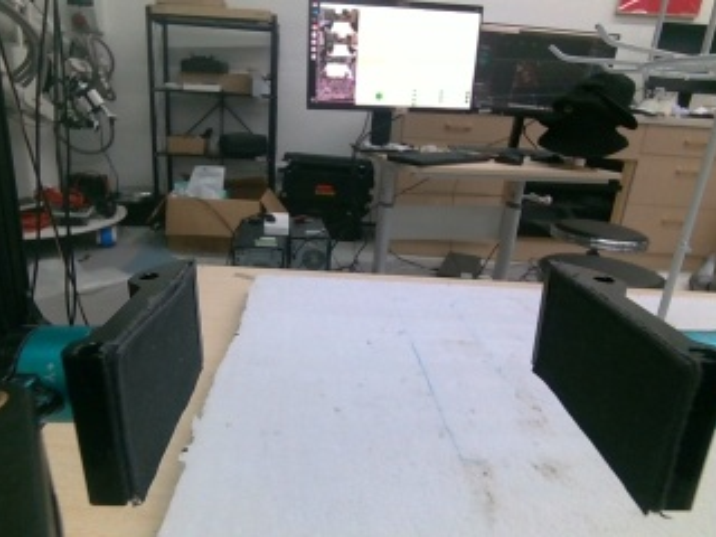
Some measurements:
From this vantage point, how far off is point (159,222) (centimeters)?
294.0 cm
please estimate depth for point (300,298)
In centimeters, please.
43.6 cm
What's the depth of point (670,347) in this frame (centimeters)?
7.6 cm
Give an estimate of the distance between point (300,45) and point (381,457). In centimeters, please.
315.3 cm
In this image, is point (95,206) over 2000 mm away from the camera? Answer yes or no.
yes
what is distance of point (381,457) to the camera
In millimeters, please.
249 mm
